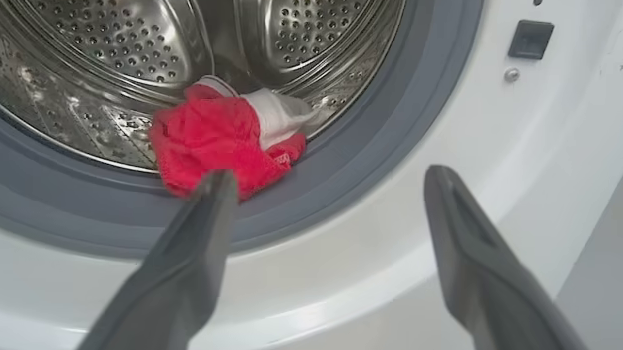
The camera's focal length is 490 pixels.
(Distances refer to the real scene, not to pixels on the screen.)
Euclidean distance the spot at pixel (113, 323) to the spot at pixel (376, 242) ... 28 cm
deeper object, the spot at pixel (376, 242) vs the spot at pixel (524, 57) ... The spot at pixel (376, 242)
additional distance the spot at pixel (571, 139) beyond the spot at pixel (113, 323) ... 22 cm
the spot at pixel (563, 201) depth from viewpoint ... 32 cm
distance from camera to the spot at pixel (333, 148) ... 33 cm
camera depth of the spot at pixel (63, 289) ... 32 cm
